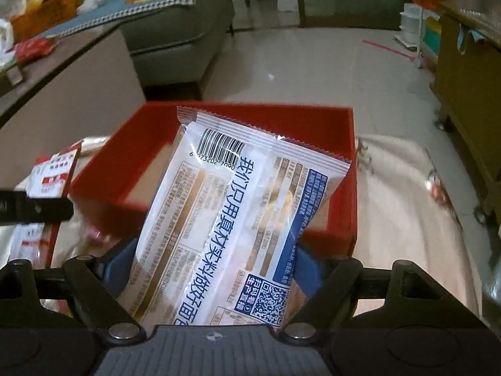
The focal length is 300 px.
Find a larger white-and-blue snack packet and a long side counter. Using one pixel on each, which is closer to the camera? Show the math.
Larger white-and-blue snack packet: pixel (235, 223), depth ≈ 12.7 cm
Long side counter: pixel (27, 79), depth ≈ 50.6 cm
Compare the depths: 12.7 < 50.6
Closer to the camera: larger white-and-blue snack packet
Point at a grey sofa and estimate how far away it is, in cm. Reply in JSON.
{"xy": [175, 23], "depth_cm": 80.8}
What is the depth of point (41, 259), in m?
0.173
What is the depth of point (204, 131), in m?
0.150
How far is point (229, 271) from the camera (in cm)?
11.9
